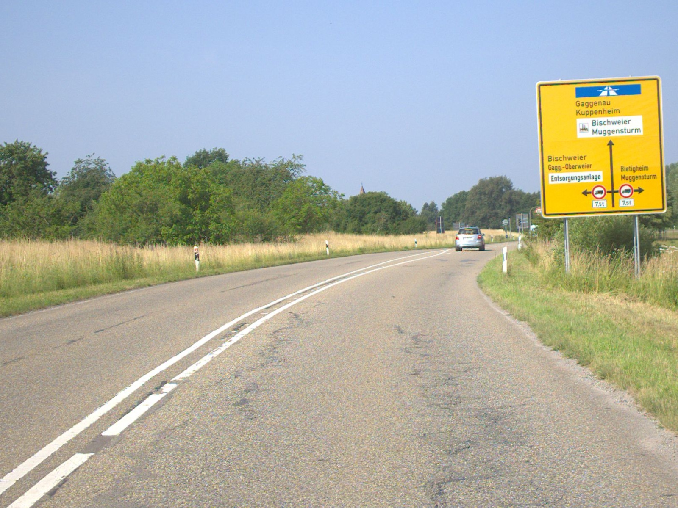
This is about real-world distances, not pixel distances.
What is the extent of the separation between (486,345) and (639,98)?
1959cm

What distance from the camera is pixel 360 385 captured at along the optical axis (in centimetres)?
1354

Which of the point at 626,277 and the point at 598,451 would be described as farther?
the point at 626,277

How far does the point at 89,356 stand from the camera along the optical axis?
663 inches

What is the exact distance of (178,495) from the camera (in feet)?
26.9

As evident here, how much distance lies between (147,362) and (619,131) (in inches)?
886

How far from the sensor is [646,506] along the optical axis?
7718 millimetres

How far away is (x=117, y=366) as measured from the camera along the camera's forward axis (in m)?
15.6

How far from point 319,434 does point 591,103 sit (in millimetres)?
27095

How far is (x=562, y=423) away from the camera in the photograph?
432 inches

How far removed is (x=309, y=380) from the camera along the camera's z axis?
14.2 metres

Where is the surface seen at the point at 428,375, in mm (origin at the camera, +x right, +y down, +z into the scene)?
(901, 1210, 14560)

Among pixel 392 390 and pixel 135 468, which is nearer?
pixel 135 468

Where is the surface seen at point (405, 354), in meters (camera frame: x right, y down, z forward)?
(0.78, 1.16, 16.90)

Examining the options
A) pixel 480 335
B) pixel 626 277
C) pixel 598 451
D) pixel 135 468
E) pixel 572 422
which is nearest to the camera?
pixel 135 468

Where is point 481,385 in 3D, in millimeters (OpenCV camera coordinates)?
(1342, 1236, 13687)

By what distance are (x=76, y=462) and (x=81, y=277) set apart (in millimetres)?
28193

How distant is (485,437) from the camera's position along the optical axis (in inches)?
407

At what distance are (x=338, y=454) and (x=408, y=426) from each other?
1312mm

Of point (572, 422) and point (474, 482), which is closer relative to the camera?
point (474, 482)

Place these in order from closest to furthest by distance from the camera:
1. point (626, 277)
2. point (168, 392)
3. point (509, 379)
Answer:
point (168, 392), point (509, 379), point (626, 277)

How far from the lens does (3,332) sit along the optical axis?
2105 cm

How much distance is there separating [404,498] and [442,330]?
12889mm
